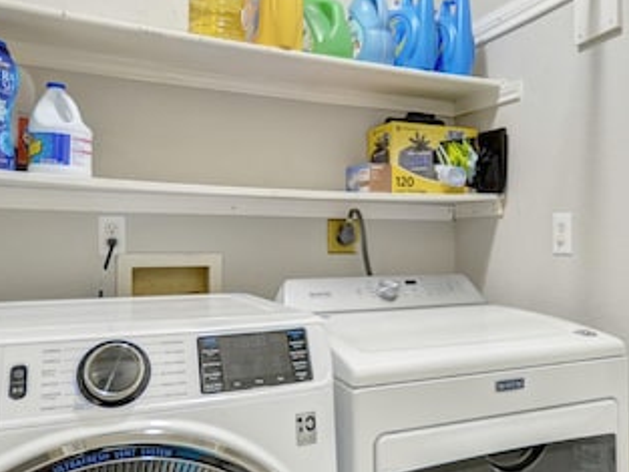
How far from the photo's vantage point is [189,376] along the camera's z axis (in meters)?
0.93

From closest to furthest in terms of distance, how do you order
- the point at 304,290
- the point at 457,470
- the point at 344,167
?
the point at 457,470 → the point at 304,290 → the point at 344,167

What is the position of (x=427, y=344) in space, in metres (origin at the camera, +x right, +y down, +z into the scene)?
(0.24, 0.23, 1.19)

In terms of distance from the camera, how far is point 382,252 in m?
1.97

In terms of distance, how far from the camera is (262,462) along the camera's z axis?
93cm

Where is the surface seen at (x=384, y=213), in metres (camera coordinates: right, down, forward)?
(0.25, -0.08, 1.96)

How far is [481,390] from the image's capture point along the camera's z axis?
1.11 meters

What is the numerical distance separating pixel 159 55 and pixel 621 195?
1.28m

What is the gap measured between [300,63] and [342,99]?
1.07 feet

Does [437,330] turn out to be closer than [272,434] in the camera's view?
No

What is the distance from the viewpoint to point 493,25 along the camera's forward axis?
1868mm

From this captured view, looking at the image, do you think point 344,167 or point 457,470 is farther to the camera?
point 344,167

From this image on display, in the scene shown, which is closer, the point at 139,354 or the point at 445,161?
the point at 139,354

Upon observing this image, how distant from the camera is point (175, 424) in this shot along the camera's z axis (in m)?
0.89

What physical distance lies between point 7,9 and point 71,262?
0.65 meters

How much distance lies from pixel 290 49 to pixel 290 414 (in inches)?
39.5

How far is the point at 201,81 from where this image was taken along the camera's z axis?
5.71 feet

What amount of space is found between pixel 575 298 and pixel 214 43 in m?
1.18

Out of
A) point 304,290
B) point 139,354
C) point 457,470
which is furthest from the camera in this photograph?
point 304,290

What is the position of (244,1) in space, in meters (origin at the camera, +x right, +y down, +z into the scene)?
(-0.19, -0.67, 1.65)

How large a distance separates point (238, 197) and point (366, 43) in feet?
1.99

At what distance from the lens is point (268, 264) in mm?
1825

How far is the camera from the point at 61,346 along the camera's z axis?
897 mm
